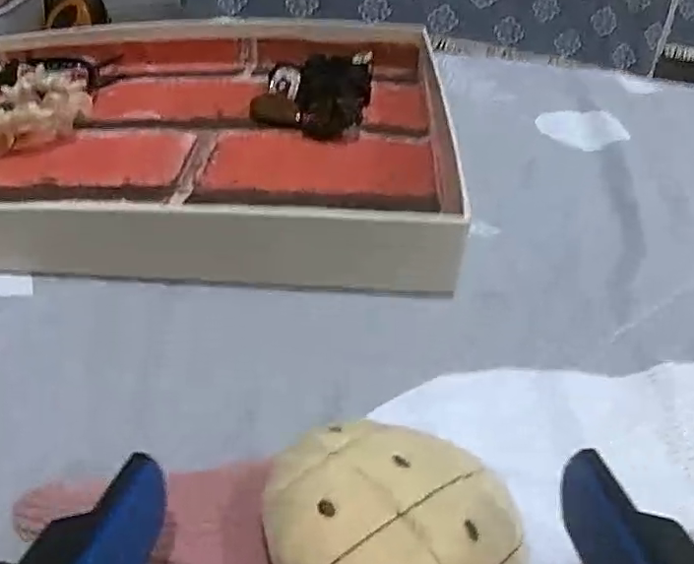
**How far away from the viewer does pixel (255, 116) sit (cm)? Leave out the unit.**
33.5

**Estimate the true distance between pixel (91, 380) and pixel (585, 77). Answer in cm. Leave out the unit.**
40.5

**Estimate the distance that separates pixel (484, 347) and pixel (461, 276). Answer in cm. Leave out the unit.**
3.9

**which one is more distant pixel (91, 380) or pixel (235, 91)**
pixel (235, 91)

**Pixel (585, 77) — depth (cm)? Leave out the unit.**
42.5

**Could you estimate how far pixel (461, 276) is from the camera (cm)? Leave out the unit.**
23.6

